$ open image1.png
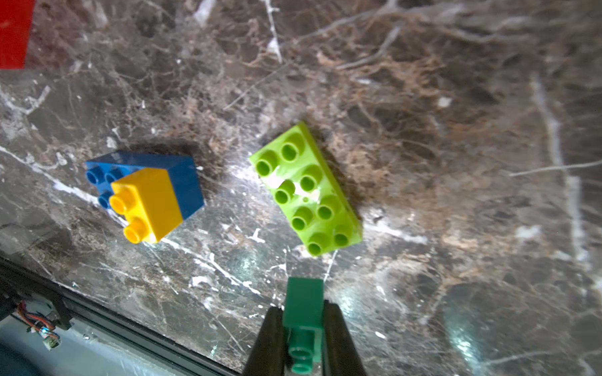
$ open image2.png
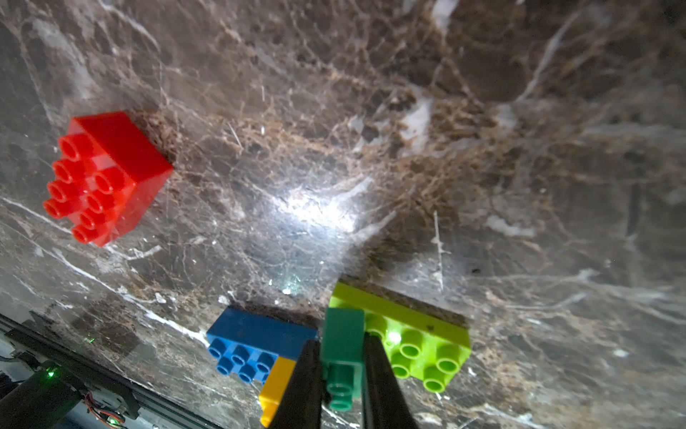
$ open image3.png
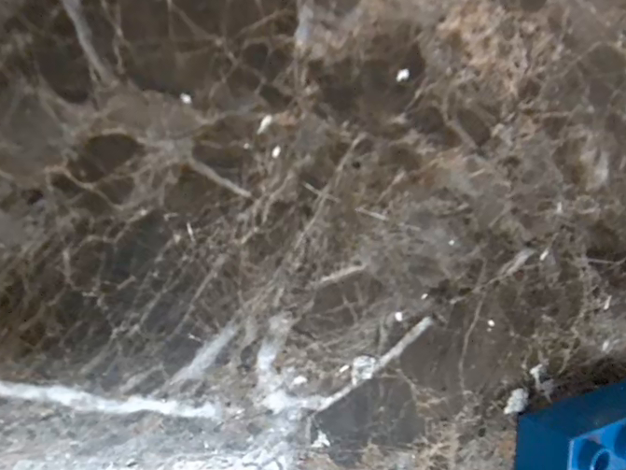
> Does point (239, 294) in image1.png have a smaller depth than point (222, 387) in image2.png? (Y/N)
Y.
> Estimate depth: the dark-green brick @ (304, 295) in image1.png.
0.091 metres.
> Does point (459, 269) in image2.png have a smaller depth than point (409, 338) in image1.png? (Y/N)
Y.
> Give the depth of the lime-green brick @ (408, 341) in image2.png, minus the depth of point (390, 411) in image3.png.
-0.082 metres.
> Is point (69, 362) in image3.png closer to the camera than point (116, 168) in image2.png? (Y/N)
N.
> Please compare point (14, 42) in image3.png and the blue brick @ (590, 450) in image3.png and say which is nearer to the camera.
Point (14, 42) in image3.png.
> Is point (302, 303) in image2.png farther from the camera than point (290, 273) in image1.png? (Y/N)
N.
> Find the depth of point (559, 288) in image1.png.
0.106 metres.
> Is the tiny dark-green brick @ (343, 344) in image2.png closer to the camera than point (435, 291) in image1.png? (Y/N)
Y.
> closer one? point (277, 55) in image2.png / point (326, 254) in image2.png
Point (277, 55) in image2.png.
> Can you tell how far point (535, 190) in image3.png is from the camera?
0.204 metres.
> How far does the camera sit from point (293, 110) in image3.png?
0.156 metres.
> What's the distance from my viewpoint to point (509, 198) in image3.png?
0.199 metres.
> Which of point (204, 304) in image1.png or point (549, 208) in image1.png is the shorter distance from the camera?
Point (549, 208) in image1.png.
